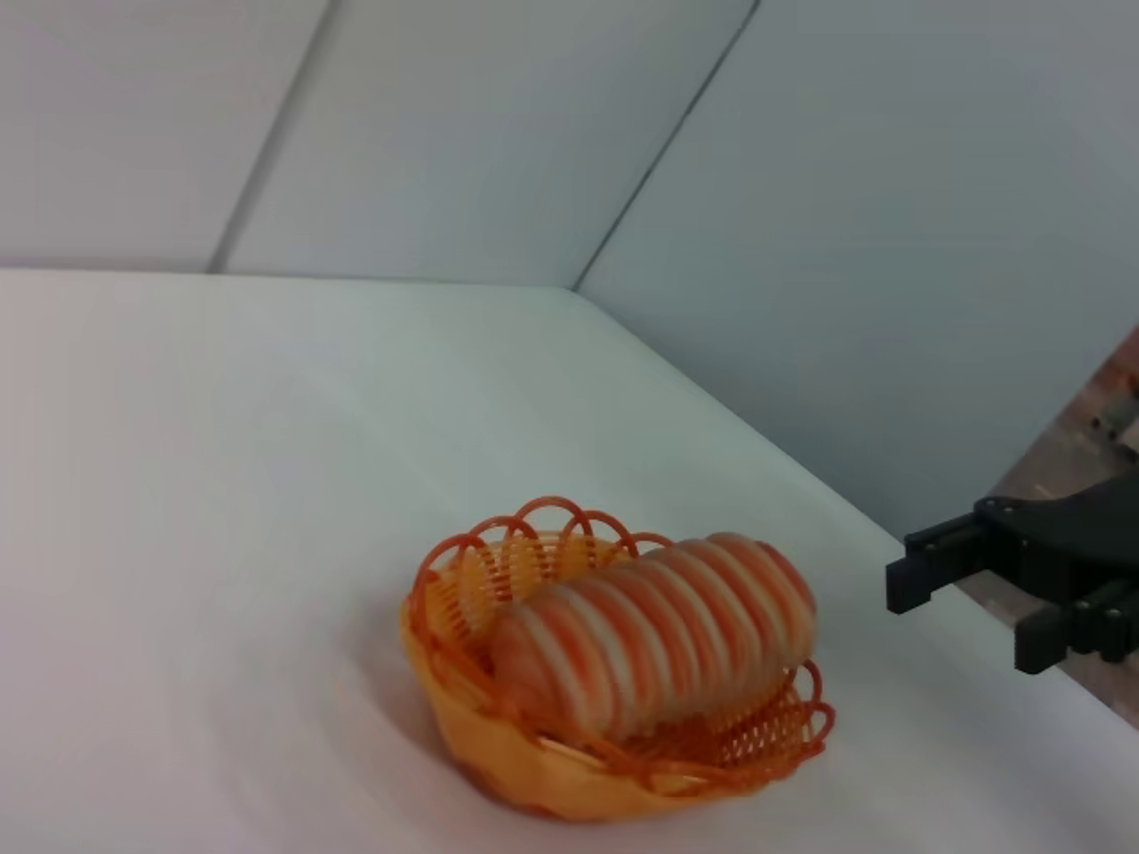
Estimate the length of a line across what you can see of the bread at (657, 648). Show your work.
Actual span ≈ 5.7 cm
Opposite edges: (628, 563), (681, 717)
Apparent span = √((681 - 628)² + (717 - 563)²) = 163 px
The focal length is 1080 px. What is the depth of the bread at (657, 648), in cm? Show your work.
Distance = focal length · actual span / apparent span = 1080 · 5.7 / 163 = 37.8 cm
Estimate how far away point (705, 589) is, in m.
0.392
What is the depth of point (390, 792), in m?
0.333
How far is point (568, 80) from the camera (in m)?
0.717
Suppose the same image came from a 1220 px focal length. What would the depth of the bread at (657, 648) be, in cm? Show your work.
Distance = focal length · actual span / apparent span = 1220 · 5.7 / 163 = 42.7 cm
